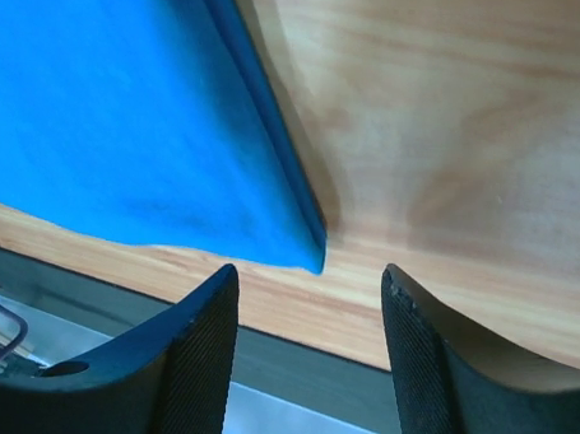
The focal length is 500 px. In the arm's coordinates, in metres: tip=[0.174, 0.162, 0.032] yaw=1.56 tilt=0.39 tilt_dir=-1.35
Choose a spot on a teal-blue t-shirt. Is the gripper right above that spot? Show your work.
Teal-blue t-shirt: at (79, 71)
Spot straight below the gripper: (323, 246)
Error right in the picture ≈ -0.067 m
Error up in the picture ≈ 0.051 m
Picture right, in the arm's axes = (cos(yaw), sin(yaw)) = (cos(1.56), sin(1.56)) = (0.011, 1.000)
Picture up, in the arm's axes = (-sin(yaw), cos(yaw)) = (-1.000, 0.011)
Move = error right × picture right + error up × picture up = -0.067 × (0.011, 1.000) + 0.051 × (-1.000, 0.011) = (-0.052, -0.066) m
New position = tip + move = (0.174, 0.162) + (-0.052, -0.066) = (0.122, 0.096) m
Length of the move = √((-0.052)² + (-0.066)²) = 0.084 m
Lined up (within 0.02 m)? 0.084 ≥ 0.02, so no
